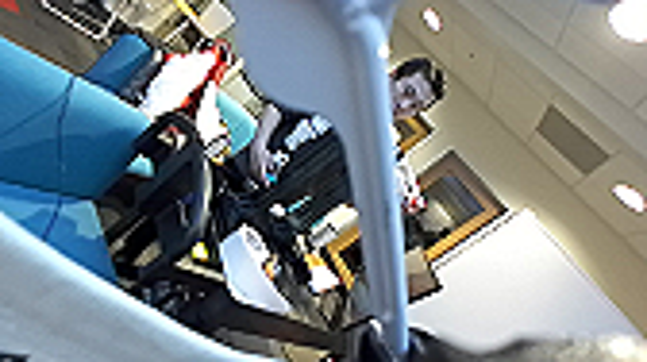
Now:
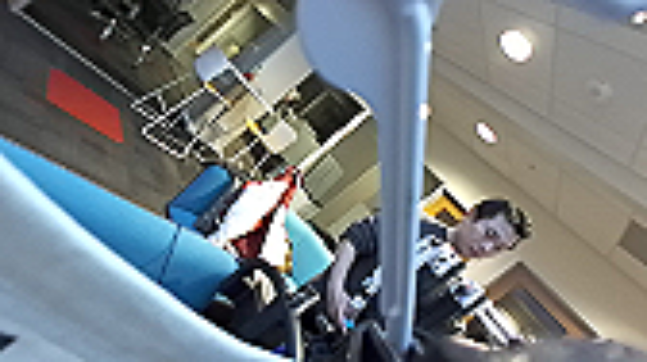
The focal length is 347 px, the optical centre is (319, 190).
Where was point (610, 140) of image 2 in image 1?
[542, 20]
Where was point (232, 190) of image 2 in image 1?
[153, 63]
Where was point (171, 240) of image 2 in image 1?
[66, 88]
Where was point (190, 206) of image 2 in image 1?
[107, 82]
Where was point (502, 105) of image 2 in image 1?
out of view
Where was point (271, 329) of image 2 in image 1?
[181, 170]
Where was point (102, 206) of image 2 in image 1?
out of view
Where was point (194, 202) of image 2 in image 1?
[110, 75]
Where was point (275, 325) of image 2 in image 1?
[184, 166]
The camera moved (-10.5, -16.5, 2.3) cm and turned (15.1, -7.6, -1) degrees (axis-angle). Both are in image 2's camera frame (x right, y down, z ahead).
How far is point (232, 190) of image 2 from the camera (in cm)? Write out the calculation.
Same point in image 1: (153, 63)
Lens distortion: small
Corrected for the turn = (153, 63) rotated by (-15.1, 7.6, 1) degrees = (215, 161)
Parallax in y = 161 - 190 = -29 px
Pixels from centre = 161 - 190 = -29 px
Depth = (focal length * move down - pixels from centre * move ahead) / parallax = (347 * (-16.5) - (-29) * 2.3) / (-29) = (-5725.5 - (-66.7)) / (-29) = -5658.8 / (-29) = 195.1 cm
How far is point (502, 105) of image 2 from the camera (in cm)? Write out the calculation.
Same point in image 1: out of view, so can't triangulate
Estimated depth ~ 286.2 cm
